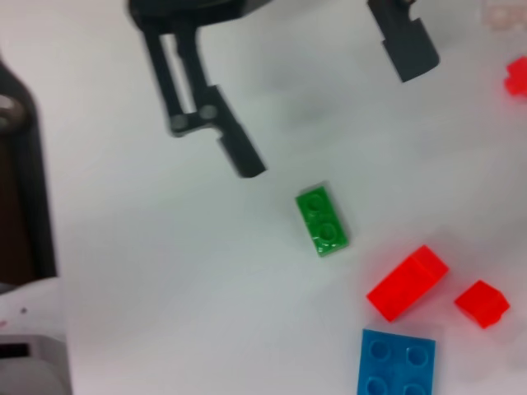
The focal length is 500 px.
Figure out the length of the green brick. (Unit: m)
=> 0.033
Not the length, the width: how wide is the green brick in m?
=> 0.015
